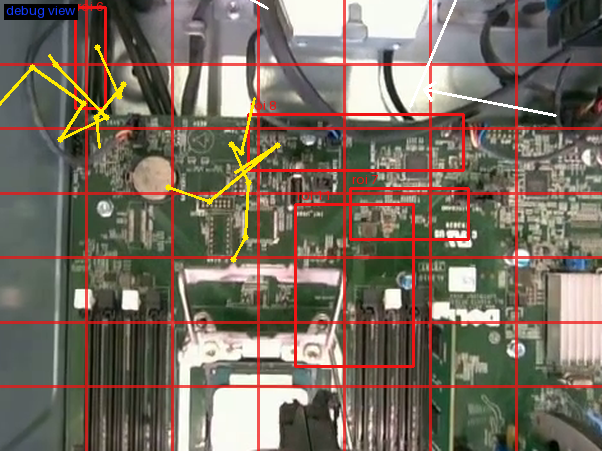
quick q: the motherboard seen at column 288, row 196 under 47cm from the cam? yes
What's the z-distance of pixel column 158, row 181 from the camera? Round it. 23cm
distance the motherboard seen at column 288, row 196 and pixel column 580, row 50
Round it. 15cm
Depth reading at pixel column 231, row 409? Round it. 23cm
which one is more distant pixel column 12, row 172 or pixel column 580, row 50 pixel column 580, row 50
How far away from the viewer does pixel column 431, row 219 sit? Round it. 24cm
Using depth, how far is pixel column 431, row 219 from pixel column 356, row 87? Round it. 8cm
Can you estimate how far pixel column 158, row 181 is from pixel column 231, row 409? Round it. 11cm
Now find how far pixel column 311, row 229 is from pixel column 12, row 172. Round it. 13cm
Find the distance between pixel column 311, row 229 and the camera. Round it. 24cm
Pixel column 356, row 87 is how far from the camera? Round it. 25cm
